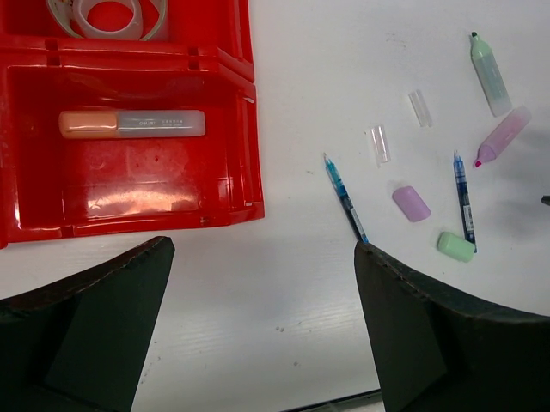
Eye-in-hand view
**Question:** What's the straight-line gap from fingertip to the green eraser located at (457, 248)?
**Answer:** 31.2 cm

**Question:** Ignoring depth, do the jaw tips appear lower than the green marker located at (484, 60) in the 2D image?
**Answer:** Yes

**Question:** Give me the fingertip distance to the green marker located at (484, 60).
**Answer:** 40.2 cm

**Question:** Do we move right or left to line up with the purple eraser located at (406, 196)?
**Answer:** Right

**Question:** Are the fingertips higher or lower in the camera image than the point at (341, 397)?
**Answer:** Higher

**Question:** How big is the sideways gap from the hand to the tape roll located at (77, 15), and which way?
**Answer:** Left by 15.3 cm

